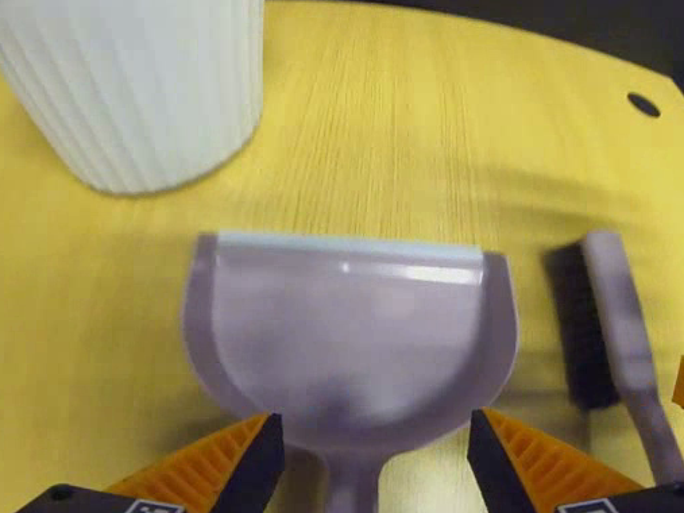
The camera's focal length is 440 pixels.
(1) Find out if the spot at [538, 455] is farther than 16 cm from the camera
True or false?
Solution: false
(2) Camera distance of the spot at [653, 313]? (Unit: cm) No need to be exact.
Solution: approximately 26 cm
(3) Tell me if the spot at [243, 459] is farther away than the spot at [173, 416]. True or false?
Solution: false
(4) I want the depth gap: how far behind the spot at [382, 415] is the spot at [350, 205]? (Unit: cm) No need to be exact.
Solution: approximately 6 cm
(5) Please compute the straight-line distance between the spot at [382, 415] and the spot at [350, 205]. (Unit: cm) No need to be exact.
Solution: approximately 15 cm
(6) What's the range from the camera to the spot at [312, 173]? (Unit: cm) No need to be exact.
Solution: approximately 29 cm
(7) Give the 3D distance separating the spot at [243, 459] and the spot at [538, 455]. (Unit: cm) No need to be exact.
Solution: approximately 9 cm
